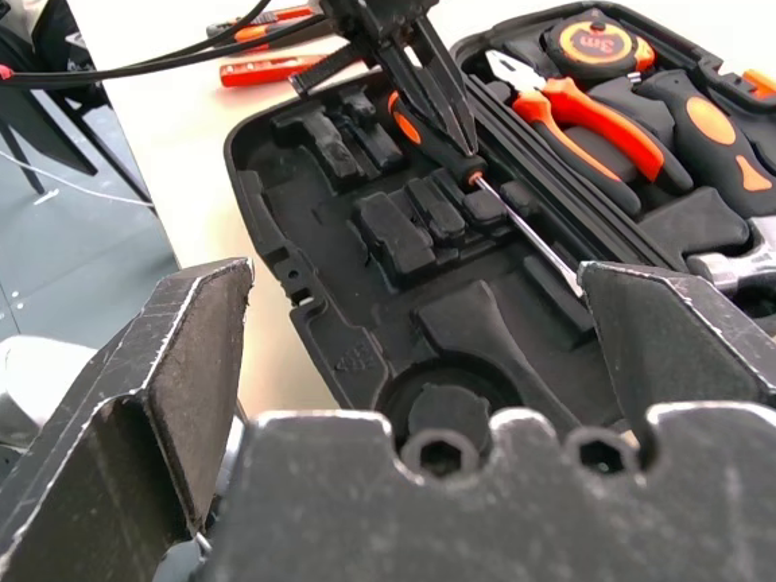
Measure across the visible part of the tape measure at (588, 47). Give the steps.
Physical size ~ 5.7 cm
Opposite edges: (551, 58), (635, 35)
Size in pixels = sqrt((635 - 551)**2 + (58 - 35)**2) = 87 px
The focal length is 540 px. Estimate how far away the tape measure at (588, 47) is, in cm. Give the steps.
Distance from the camera = focal length * physical size / size in pixels = 540 * 5.7 / 87 = 35.4 cm
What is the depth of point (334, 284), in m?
0.260
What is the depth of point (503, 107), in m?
0.294
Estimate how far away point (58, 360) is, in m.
0.353
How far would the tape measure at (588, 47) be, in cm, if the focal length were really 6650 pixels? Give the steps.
Distance from the camera = focal length * physical size / size in pixels = 6650 * 5.7 / 87 = 435.7 cm
